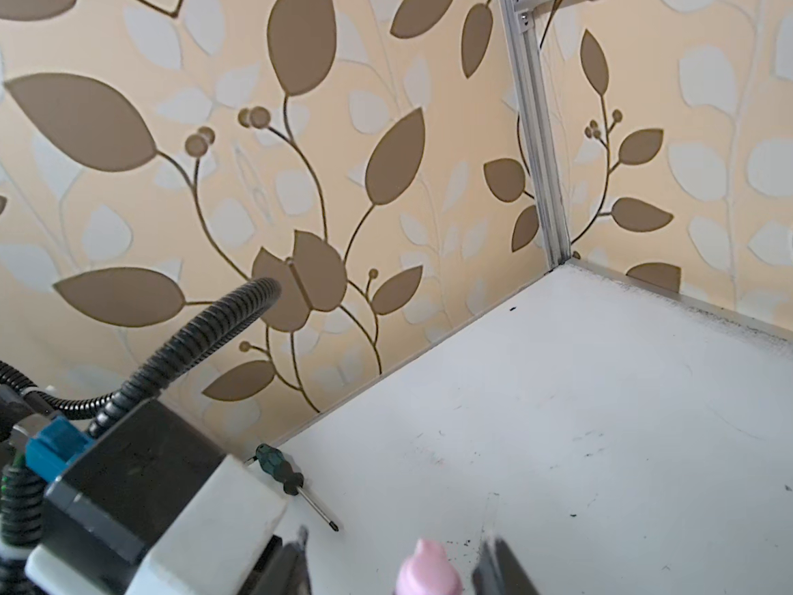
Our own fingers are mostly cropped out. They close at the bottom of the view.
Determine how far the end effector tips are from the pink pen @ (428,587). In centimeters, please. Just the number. 1.5
